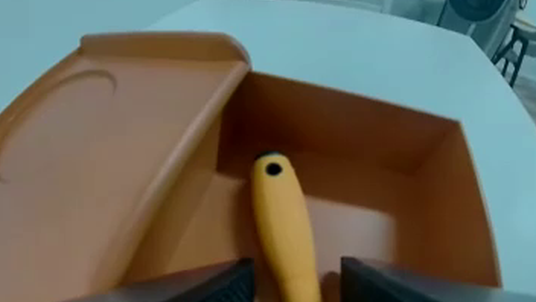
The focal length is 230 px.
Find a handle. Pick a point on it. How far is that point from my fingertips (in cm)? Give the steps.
Where the fingertips would meet: at (317, 253), depth: about 11.0 cm
Handle: at (283, 231), depth: about 9.7 cm
Ahead = object depth - fingertip depth = 9.7 - 11.0 = -1.3 cm
Right of the fingertips: about -1.6 cm
Down from the fingertips: about -1.7 cm
Distance = sqrt(ahead^2 + right^2 + down^2) = sqrt((-1.3)^2 + (-1.6)^2 + (-1.7)^2) = 2.7 cm
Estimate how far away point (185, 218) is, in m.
0.11
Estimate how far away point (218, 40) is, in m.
0.11
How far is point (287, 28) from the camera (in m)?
0.33
